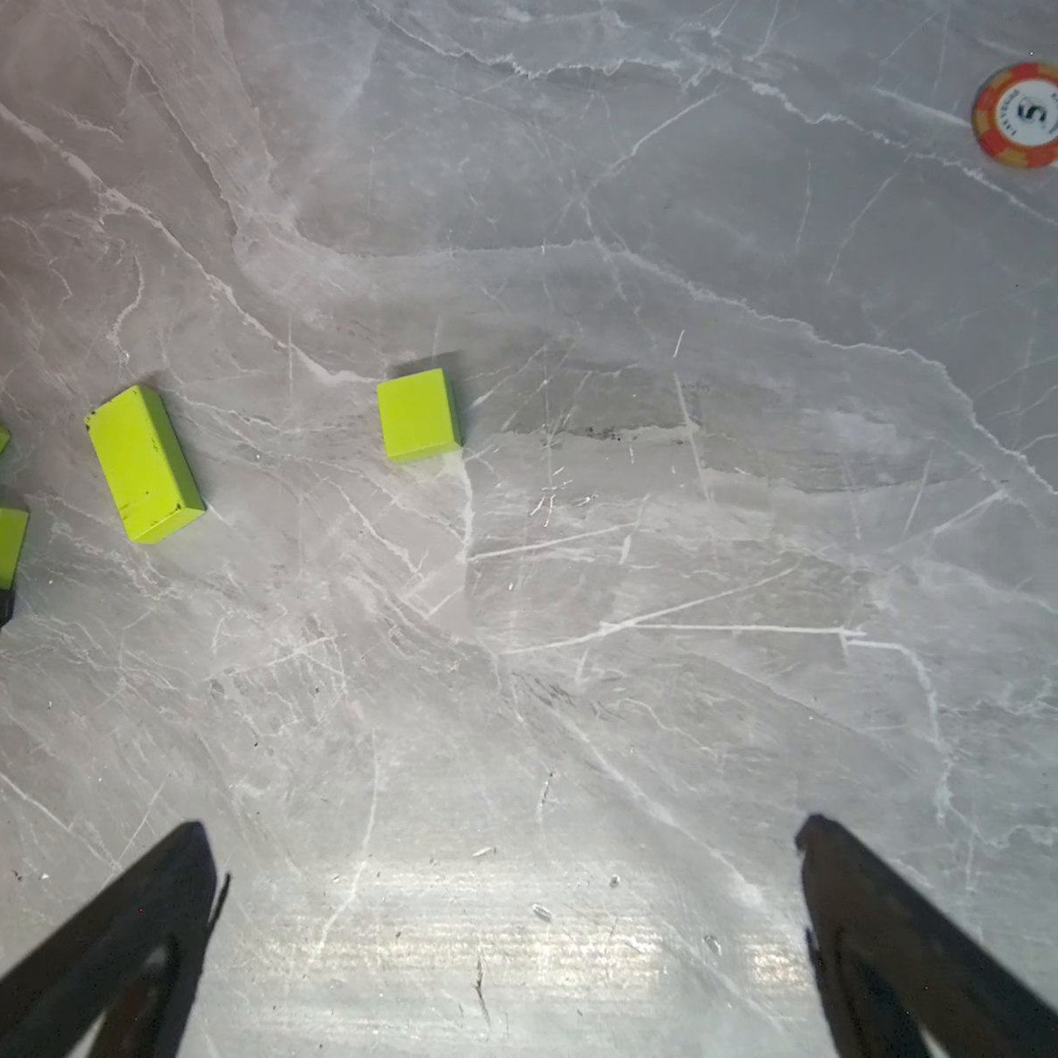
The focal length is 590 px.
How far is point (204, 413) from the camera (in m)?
0.28
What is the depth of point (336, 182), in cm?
28.2
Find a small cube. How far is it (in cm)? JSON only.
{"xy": [417, 409], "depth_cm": 24.7}
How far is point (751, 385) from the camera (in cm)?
24.4
